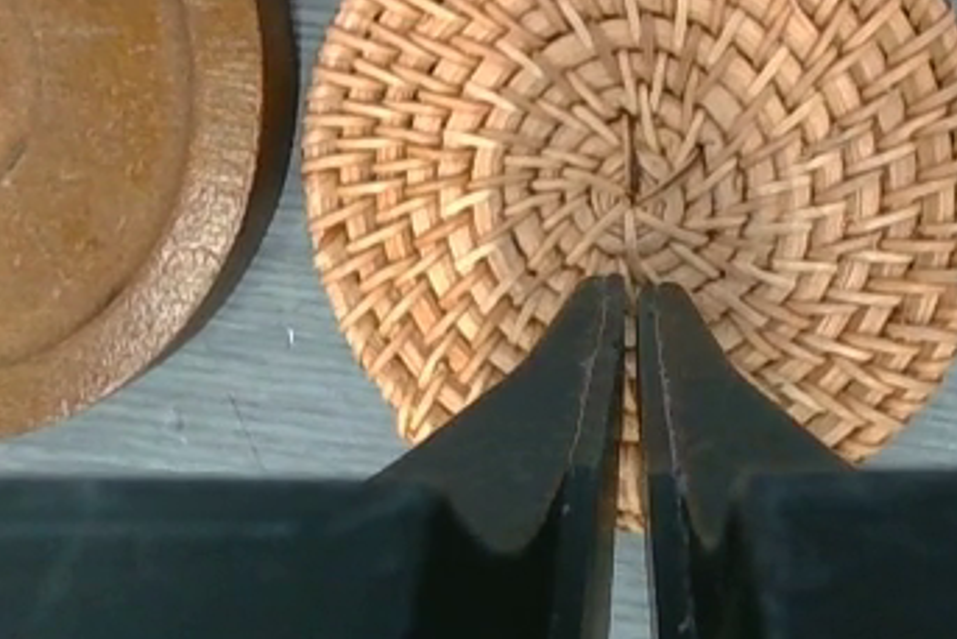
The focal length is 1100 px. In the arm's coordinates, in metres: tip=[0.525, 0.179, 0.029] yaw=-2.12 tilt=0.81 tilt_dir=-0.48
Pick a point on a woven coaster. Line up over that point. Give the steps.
Woven coaster: pixel (648, 54)
Where the gripper would land: (629, 299)
Error right in the image ~ 0.003 m
Error up in the image ~ 0.033 m
Image right, in the arm's axes = (cos(yaw), sin(yaw)) = (cos(-2.12), sin(-2.12)) = (-0.522, -0.853)
Image up, in the arm's axes = (-sin(yaw), cos(yaw)) = (0.853, -0.522)
Move = error right * image right + error up * image up = 0.003 * (-0.522, -0.853) + 0.033 * (0.853, -0.522) = (0.027, -0.020) m
Goal = tip + move = (0.525, 0.179) + (0.027, -0.020) = (0.552, 0.159) m
Distance to move = sqrt(0.027**2 + (-0.020)**2) = 0.034 m
Lined up before moving (within 0.02 m)? 0.034 >= 0.02, so no
